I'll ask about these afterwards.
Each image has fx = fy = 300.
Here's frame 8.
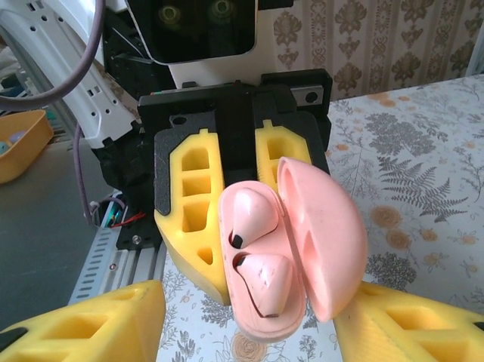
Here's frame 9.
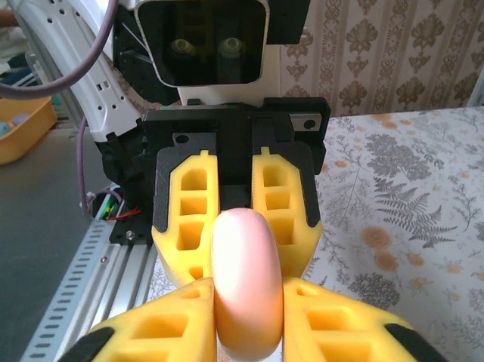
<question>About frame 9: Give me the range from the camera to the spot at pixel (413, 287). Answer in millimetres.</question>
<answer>The spot at pixel (413, 287) sits 365 millimeters from the camera.</answer>
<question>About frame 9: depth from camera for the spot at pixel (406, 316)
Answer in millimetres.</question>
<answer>The depth at the spot at pixel (406, 316) is 338 millimeters.</answer>
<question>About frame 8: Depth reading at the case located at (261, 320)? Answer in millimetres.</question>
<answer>The case located at (261, 320) has a depth from the camera of 77 millimeters.</answer>
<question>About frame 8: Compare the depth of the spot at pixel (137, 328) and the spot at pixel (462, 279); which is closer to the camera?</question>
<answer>The spot at pixel (137, 328) and the spot at pixel (462, 279) differ in depth, and the closer of them is the spot at pixel (137, 328).</answer>
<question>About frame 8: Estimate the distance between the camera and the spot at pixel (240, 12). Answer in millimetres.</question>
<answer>Looking through the camera, the spot at pixel (240, 12) is about 102 millimeters away.</answer>
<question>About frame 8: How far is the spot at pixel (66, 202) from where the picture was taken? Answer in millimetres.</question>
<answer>The photo places the spot at pixel (66, 202) at a depth of 569 millimeters.</answer>
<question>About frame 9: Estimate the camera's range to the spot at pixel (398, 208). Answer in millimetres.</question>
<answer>The photo places the spot at pixel (398, 208) at a depth of 464 millimeters.</answer>
